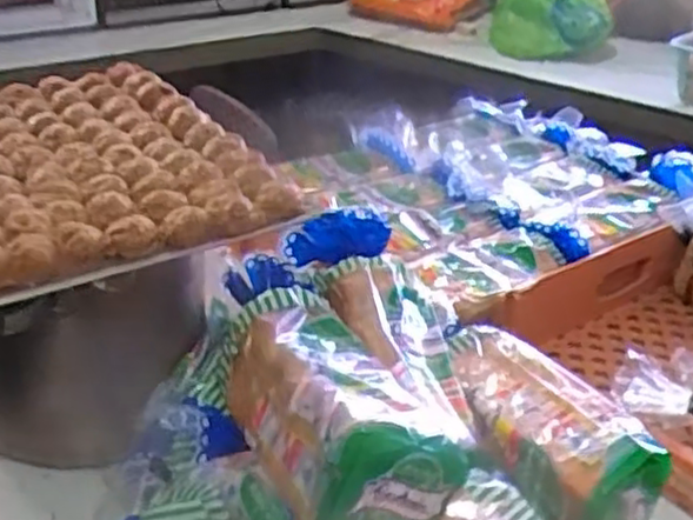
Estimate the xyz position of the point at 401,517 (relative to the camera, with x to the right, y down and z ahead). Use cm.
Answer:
(4.6, 21.3, 71.1)

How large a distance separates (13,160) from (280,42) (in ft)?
6.226

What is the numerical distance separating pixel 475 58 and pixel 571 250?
4.400 ft

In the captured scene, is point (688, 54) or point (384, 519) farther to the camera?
point (688, 54)

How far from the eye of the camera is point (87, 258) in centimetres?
71.2

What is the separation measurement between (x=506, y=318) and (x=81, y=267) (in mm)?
559

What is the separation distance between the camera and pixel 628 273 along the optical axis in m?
1.098

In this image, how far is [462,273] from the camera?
1.108 metres

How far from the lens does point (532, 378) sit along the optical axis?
912mm

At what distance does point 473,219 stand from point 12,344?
0.654 m

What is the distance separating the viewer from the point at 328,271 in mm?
959

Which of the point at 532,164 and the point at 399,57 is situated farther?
the point at 399,57

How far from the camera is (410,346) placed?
899mm

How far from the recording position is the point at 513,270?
3.708 ft

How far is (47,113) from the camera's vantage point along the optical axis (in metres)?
0.966

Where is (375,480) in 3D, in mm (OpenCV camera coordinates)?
(23, 177, 687)

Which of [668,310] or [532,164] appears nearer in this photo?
[668,310]

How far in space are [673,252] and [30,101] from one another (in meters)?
0.837

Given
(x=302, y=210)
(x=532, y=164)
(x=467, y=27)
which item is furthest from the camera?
(x=467, y=27)

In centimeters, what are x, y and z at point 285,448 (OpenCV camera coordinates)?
(-5.6, 17.3, 78.0)

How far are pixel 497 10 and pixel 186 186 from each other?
6.840ft

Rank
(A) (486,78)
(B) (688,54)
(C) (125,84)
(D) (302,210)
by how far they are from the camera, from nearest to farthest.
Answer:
1. (D) (302,210)
2. (C) (125,84)
3. (B) (688,54)
4. (A) (486,78)

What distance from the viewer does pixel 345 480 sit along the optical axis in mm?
684
